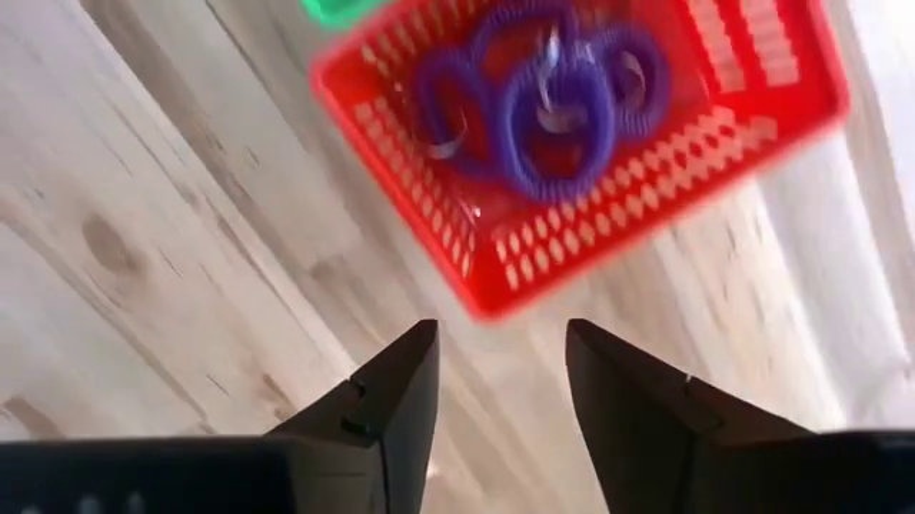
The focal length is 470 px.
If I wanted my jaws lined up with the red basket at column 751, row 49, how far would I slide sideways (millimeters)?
right by 96mm
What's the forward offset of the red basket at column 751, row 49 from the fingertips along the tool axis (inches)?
about 3.7in
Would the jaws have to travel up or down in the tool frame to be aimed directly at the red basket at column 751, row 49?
up
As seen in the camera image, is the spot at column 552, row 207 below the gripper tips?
no
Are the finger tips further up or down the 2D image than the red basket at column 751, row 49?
down
